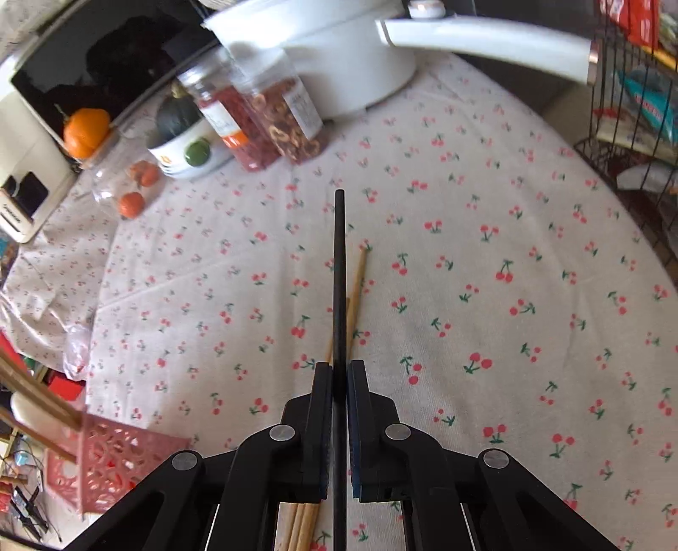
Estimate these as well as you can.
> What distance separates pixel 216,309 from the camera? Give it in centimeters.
Approximately 26.8 centimetres.
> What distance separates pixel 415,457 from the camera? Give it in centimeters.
Approximately 6.8 centimetres.
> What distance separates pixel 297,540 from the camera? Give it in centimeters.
Approximately 15.0 centimetres.
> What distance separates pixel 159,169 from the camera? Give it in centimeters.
Approximately 44.2 centimetres.
